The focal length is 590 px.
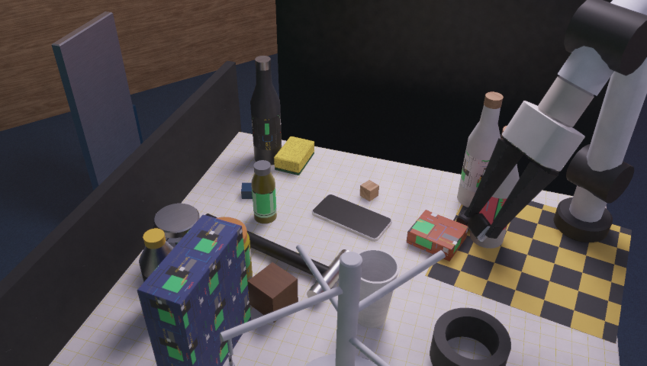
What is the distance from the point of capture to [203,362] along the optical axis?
0.793m

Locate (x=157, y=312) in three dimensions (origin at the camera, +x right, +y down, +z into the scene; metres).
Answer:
(-0.202, 0.158, 0.721)

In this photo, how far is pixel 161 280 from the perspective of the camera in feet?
2.371

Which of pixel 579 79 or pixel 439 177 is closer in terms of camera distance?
pixel 579 79

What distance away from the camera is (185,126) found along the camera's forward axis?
43.66 inches

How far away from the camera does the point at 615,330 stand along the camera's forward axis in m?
0.919

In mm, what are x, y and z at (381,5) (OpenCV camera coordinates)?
(137, -415, 1385)

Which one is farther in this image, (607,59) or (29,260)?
(29,260)

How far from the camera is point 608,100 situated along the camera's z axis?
931 mm

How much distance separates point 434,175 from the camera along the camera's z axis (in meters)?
1.232

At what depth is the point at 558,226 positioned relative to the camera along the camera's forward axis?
1.096 metres

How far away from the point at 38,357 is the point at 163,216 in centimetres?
27.6

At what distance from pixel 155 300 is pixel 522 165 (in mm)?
1091

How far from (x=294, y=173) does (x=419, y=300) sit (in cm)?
39.9

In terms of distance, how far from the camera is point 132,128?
7.861 feet

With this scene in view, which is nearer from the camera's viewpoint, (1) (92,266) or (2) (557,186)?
(1) (92,266)

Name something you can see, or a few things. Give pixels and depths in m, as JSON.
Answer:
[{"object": "phone", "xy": [352, 217], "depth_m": 1.112}, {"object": "box", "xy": [437, 234], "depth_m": 1.046}, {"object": "cube", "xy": [369, 190], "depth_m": 1.148}]

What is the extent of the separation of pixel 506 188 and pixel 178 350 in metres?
0.575
